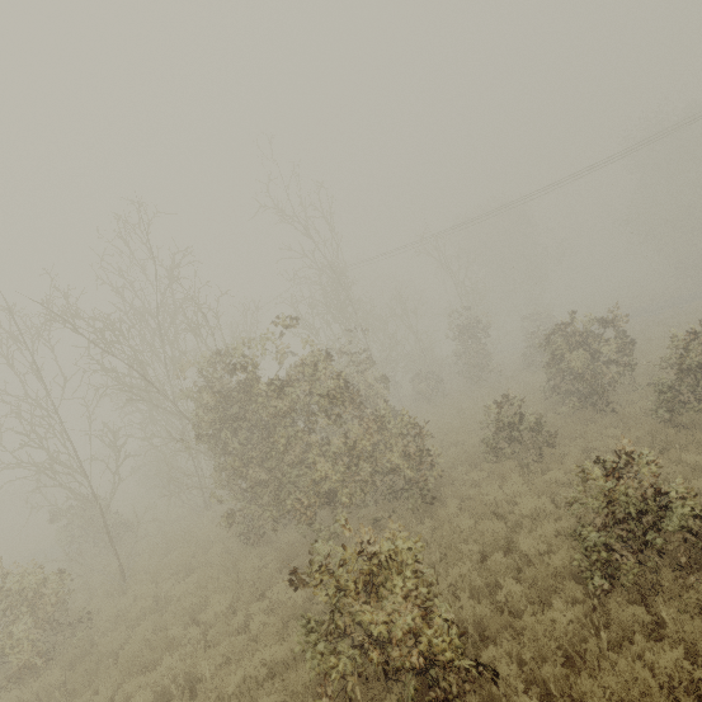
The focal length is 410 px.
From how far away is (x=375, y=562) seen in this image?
238 inches

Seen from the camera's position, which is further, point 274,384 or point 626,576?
point 274,384

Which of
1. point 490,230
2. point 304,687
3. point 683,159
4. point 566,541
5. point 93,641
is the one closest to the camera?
point 304,687

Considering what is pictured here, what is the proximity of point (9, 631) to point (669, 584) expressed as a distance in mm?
13358

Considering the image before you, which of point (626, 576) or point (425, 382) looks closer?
point (626, 576)

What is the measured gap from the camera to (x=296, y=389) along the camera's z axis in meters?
10.1

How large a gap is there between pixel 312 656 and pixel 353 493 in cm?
590

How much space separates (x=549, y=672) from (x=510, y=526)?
13.5 feet

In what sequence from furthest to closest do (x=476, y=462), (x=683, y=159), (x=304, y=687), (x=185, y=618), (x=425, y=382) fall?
(x=683, y=159)
(x=425, y=382)
(x=476, y=462)
(x=185, y=618)
(x=304, y=687)

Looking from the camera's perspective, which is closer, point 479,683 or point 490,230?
point 479,683

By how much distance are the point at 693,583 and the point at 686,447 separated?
4.95 metres

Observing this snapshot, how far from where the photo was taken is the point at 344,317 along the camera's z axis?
21.7m

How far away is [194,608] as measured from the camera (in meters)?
10.3

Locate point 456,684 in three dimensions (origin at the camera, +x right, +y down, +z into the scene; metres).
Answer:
(1.35, 4.30, 5.46)

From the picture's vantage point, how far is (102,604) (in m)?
12.0

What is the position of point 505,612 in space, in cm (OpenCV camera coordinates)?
(253, 428, 694)

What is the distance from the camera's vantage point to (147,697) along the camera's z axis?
24.8 feet

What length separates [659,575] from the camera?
21.0ft

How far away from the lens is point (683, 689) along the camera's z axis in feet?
16.9

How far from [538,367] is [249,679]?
2296 centimetres
